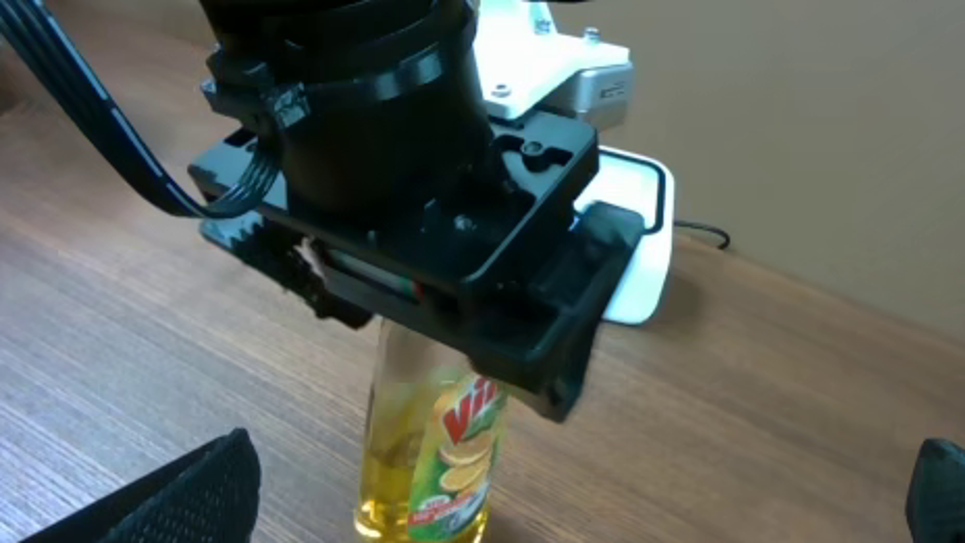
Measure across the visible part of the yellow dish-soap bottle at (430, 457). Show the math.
Physical size: about 4.9 cm
Edges: (364, 448), (491, 467)
Size in pixels = sqrt((491 - 364)^2 + (467 - 448)^2) = 128 px
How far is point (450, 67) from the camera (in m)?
0.153
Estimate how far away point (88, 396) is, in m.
0.317
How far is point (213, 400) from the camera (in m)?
0.332
